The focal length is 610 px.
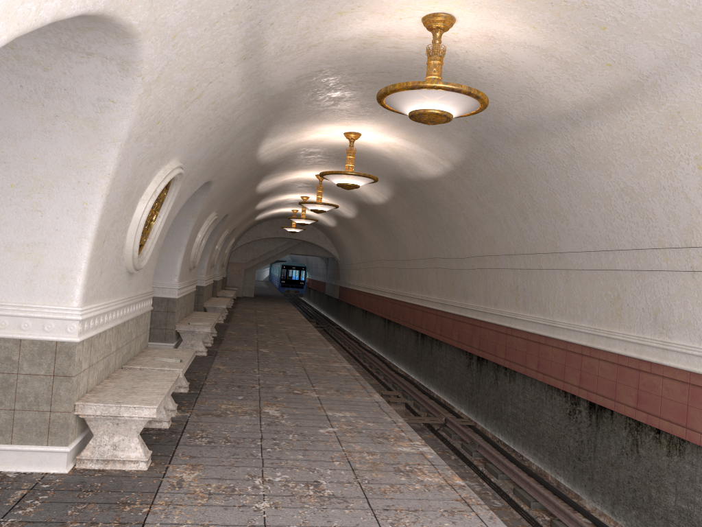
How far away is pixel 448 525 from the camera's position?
163 inches

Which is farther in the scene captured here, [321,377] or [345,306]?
[345,306]

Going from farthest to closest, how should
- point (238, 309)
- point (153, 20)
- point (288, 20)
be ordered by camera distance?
point (238, 309)
point (288, 20)
point (153, 20)

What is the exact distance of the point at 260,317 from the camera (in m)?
19.5

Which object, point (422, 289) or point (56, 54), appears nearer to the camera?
point (56, 54)

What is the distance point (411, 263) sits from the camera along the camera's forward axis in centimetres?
1639

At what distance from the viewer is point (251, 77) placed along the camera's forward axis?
580 centimetres

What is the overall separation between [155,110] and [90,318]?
1733mm

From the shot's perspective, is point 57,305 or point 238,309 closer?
point 57,305

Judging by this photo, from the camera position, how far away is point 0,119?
4063 millimetres

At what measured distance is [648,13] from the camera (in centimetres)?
449

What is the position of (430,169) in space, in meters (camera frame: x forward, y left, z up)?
(10.87, -1.43, 1.67)

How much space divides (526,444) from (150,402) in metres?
6.61

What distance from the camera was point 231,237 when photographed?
22.4m

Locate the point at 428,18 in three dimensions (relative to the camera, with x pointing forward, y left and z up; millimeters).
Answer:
(5417, -693, 2178)

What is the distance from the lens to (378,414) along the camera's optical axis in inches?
286

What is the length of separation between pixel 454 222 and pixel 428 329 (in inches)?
148

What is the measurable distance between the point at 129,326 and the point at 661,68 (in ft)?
18.4

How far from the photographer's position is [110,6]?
285 cm

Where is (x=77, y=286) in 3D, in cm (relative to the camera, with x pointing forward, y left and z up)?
(456, 205, -17)

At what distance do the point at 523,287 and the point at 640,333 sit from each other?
3.00 m

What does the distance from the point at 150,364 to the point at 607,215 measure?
17.7ft

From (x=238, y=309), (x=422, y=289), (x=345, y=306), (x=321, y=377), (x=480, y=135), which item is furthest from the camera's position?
(x=345, y=306)
